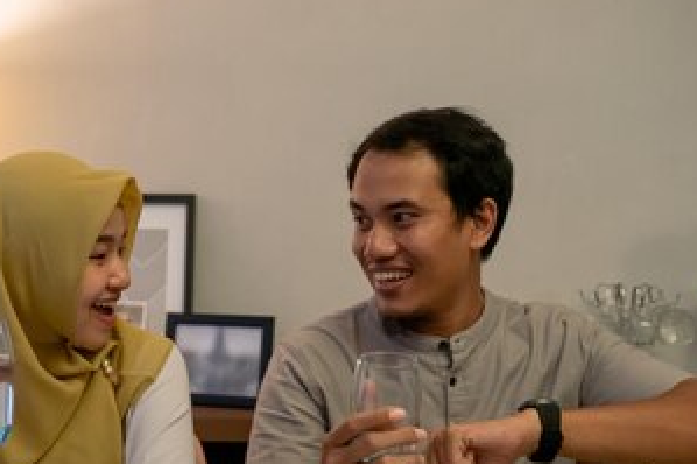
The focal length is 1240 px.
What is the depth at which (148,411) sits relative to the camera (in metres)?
1.94

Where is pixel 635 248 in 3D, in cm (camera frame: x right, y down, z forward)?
(76, 5, 342)

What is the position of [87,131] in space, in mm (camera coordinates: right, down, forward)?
(-719, -277, 3363)

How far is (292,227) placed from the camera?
339 cm

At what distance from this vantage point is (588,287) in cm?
342

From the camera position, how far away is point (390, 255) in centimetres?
204

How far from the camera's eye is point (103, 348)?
77.3 inches

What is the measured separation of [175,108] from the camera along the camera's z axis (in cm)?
337

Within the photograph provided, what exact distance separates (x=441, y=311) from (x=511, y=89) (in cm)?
144

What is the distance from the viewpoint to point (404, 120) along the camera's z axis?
213cm

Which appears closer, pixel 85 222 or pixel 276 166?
pixel 85 222

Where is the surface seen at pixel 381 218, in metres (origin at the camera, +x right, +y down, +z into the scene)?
(0.05, -0.02, 2.06)

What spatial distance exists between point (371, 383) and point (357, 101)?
2111mm

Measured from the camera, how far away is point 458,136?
6.90 ft

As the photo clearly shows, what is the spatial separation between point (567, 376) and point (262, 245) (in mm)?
1440

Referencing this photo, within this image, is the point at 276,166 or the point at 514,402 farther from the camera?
the point at 276,166

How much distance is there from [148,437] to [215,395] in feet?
3.84

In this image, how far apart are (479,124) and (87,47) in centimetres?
156

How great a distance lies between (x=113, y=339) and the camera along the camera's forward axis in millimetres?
2004

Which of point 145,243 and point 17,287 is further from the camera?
point 145,243

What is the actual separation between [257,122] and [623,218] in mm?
1017
